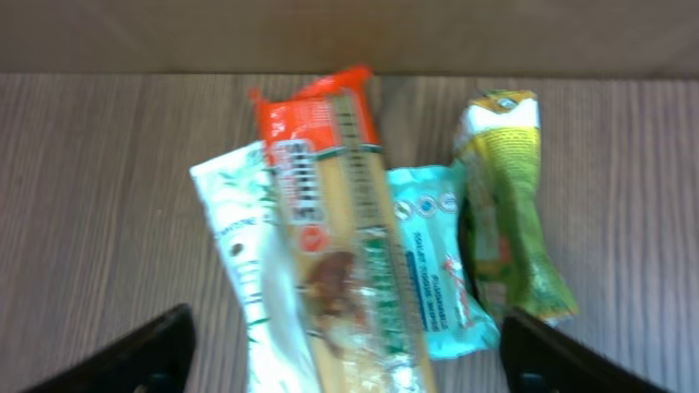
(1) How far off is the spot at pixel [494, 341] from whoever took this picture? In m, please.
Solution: ~0.227 m
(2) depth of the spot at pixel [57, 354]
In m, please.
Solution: ~0.274 m
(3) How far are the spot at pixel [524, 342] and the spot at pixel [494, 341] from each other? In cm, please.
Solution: ~16.9 cm
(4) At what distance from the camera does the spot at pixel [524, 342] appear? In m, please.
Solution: ~0.080 m
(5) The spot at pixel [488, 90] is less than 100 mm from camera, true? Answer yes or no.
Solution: no
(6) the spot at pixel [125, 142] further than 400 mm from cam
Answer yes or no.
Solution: no
